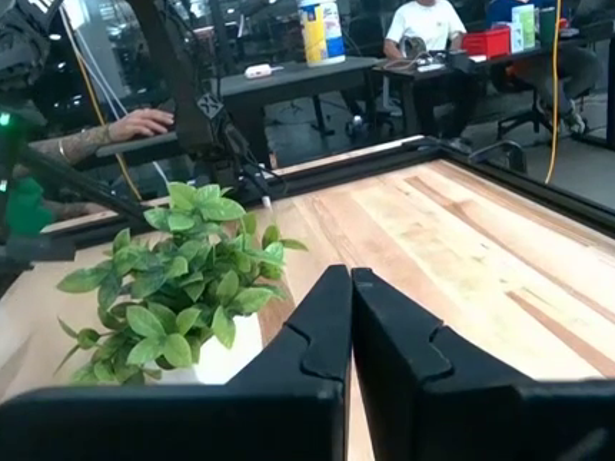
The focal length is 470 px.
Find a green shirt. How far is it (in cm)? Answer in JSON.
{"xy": [27, 216], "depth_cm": 144.2}
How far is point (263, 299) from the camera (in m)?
0.29
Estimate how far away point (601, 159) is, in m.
2.79
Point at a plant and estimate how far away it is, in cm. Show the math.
Pixel: (175, 287)
Opposite edges: (118, 234), (209, 337)
Size in the image = √((209 − 118)² + (337 − 234)²) = 137 px
Real size ≈ 8.3 cm
Depth = focal length × real size ÷ size in the image = 470 × 8.3 ÷ 137 = 28.5 cm
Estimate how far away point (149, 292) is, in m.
0.28
